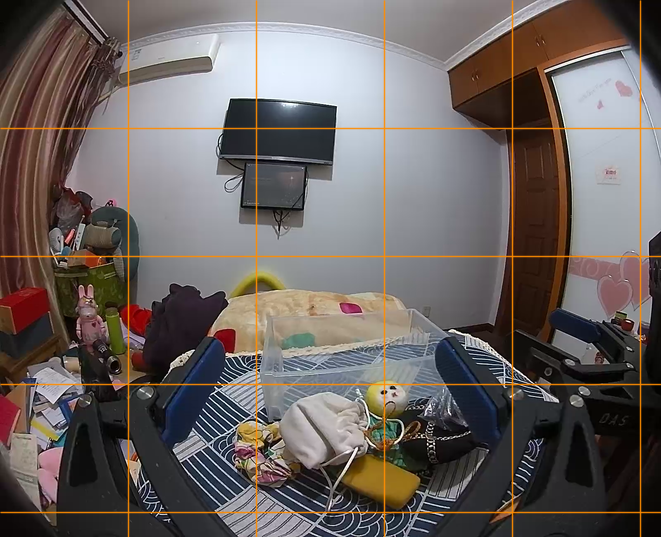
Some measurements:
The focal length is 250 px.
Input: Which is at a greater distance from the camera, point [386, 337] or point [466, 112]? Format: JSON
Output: {"value": "point [466, 112]"}
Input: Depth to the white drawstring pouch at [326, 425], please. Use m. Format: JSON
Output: {"value_m": 0.2}
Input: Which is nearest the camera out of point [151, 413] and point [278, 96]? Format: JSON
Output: {"value": "point [151, 413]"}
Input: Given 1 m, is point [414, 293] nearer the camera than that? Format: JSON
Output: {"value": false}
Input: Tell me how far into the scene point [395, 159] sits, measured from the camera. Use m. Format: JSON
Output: {"value_m": 1.7}
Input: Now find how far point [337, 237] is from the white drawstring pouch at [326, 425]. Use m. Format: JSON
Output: {"value_m": 1.6}
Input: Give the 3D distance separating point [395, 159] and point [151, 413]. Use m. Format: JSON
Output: {"value_m": 1.9}
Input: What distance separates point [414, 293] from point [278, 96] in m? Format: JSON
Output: {"value_m": 1.8}
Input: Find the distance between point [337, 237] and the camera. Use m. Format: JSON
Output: {"value_m": 1.7}
